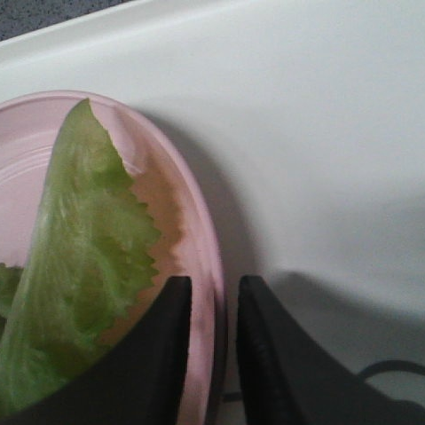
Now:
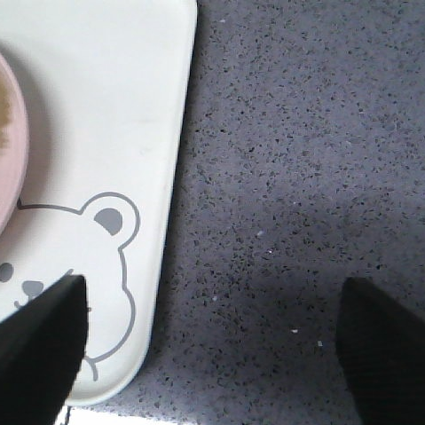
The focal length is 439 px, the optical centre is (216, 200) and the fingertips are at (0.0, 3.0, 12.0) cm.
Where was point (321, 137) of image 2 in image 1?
out of view
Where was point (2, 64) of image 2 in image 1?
[162, 144]
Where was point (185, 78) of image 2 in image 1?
out of view
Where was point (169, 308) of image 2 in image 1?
out of view
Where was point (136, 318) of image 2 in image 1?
out of view
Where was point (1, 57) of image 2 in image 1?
[160, 134]
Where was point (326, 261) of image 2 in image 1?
out of view
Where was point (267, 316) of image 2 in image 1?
out of view
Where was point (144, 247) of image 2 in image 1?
out of view
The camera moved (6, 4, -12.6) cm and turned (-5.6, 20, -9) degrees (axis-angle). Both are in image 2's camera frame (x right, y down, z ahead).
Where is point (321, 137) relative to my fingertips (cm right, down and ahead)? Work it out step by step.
Match in image 1: out of view, so can't triangulate
Estimated depth ≈ 27.0 cm
Right of the camera = (x − centre x) × depth / focal length = (321 − 216) × 27.0 / 439 = 6.5 cm
Down from the camera = (y − centre y) × depth / focal length = (137 − 200) × 27.0 / 439 = -3.9 cm
Offset = (right, down, depth) − fingertips = (6.5, -3.9, 27.0) − (0.0, 3.0, 12.0) = (6.5, -6.9, 15.0) cm
Is that point where the fingertips would close? no
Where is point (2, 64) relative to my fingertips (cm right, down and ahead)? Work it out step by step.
Match in image 1: (162, 144)
Lens distortion: small
Without the rotation = (162, 144) rotated by (5.6, -20, 9) degrees = (5, 69)
Shift in y = 69 − 64 = 5 px, too small to triangulate
Estimated depth ≈ 26.6 cm
Right of the camera ≈ -12.8 cm
Down from the camera ≈ -8.2 cm
Offset = (right, down, depth) − fingertips = (-12.8, -8.2, 26.6) − (0.0, 3.0, 12.0) = (-12.8, -11.2, 14.6) cm
Is that point where the fingertips would close? no
